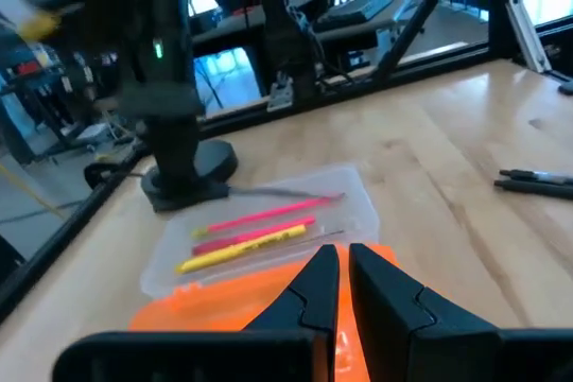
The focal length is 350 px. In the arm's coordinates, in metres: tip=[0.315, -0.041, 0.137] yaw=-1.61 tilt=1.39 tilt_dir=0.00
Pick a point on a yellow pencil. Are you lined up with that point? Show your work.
Yellow pencil: at (219, 256)
Spot straight below the gripper: below the image
Gap right in the image ~ -0.135 m
Gap up in the image ~ 0.183 m
Image right, in the arm's axes = (cos(yaw), sin(yaw)) = (cos(-1.61), sin(-1.61)) = (-0.039, -0.999)
Image up, in the arm's axes = (-sin(yaw), cos(yaw)) = (0.999, -0.039)
Move = gap right * image right + gap up * image up = -0.135 * (-0.039, -0.999) + 0.183 * (0.999, -0.039) = (0.188, 0.128) m
Goal = tip + move = (0.315, -0.041) + (0.188, 0.128) = (0.503, 0.087) m
Length of the move = sqrt(0.188**2 + 0.128**2) = 0.227 m
Lined up (within 0.02 m)? 0.227 >= 0.02, so no
